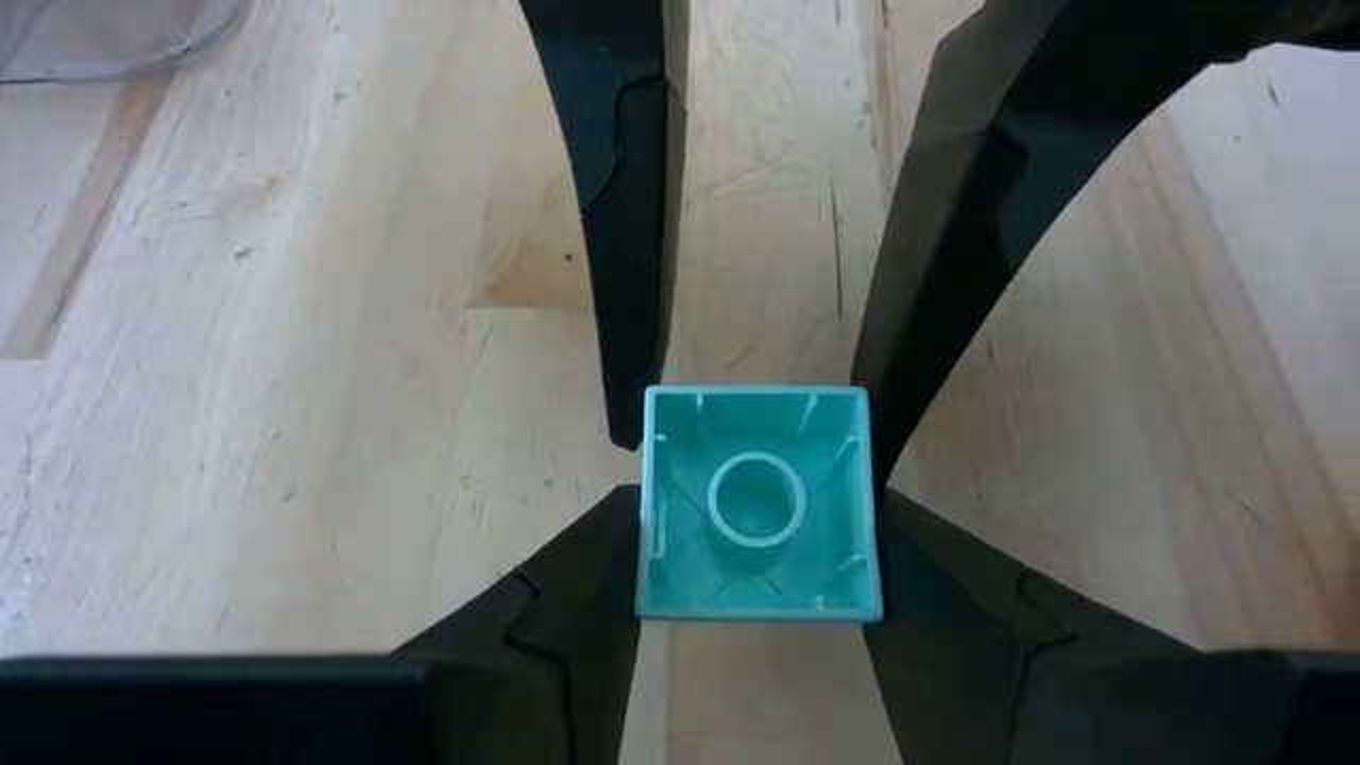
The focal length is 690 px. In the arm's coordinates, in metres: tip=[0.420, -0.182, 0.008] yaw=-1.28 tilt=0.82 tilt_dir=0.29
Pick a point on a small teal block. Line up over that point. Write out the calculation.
Small teal block: at (759, 506)
Spot straight below the gripper: (749, 509)
Error right in the image ~ 0.000 m
Error up in the image ~ -0.003 m
Image right, in the arm's axes = (cos(yaw), sin(yaw)) = (cos(-1.28), sin(-1.28)) = (0.287, -0.958)
Image up, in the arm's axes = (-sin(yaw), cos(yaw)) = (0.958, 0.287)
Move = error right * image right + error up * image up = 0.000 * (0.287, -0.958) + (-0.003) * (0.958, 0.287) = (-0.003, -0.001) m
New position = tip + move = (0.420, -0.182) + (-0.003, -0.001) = (0.417, -0.183) m
Distance to move = sqrt((-0.003)**2 + (-0.001)**2) = 0.003 m
Lined up before the move (within 0.02 m)? 0.003 < 0.02, so yes
